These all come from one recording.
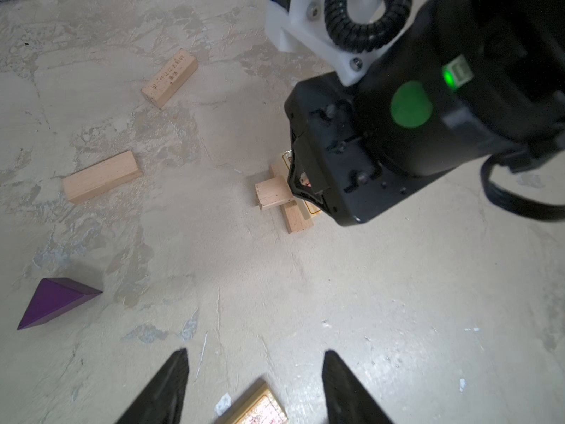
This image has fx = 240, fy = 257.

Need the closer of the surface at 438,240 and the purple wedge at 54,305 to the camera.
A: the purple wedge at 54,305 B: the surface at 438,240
A
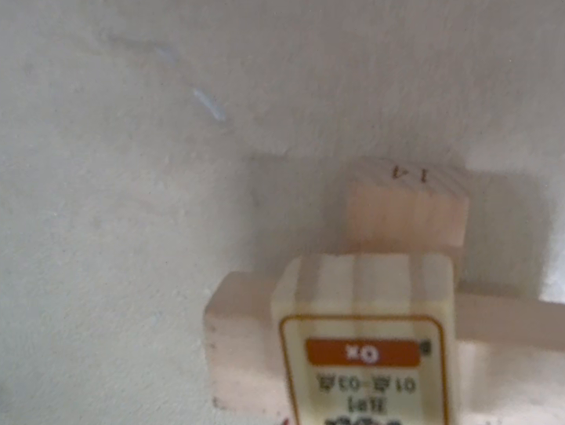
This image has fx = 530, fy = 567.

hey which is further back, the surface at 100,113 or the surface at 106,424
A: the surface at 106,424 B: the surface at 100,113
A
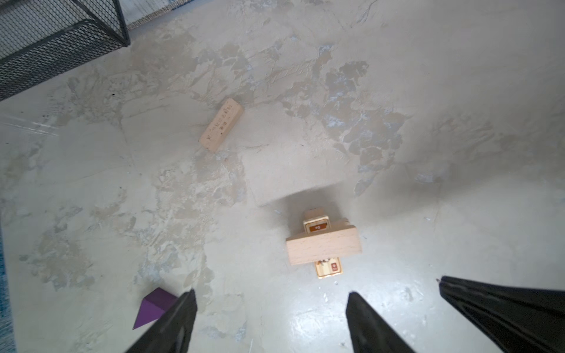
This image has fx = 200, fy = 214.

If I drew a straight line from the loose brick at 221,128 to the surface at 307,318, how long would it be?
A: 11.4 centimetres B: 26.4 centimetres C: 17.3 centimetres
B
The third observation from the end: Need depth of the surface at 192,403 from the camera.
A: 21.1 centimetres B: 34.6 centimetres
A
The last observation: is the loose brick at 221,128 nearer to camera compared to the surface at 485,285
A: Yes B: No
B
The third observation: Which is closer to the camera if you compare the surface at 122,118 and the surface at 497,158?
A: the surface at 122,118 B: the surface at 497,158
B
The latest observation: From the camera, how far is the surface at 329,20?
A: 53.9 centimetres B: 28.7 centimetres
B
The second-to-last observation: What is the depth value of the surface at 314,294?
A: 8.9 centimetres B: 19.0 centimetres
A
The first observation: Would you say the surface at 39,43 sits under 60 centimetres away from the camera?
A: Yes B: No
A
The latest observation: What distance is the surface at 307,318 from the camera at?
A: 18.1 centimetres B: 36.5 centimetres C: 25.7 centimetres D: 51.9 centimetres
C
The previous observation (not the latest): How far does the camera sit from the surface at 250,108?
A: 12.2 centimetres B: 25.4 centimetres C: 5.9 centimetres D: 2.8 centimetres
A
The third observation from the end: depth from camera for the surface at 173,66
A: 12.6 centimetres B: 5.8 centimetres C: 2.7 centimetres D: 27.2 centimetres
D
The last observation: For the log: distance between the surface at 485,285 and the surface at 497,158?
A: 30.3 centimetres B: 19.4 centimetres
B
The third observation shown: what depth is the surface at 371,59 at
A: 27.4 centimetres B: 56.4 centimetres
A
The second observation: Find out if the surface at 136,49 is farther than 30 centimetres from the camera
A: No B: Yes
A
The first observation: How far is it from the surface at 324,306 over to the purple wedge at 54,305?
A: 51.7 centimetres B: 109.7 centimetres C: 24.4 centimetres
C
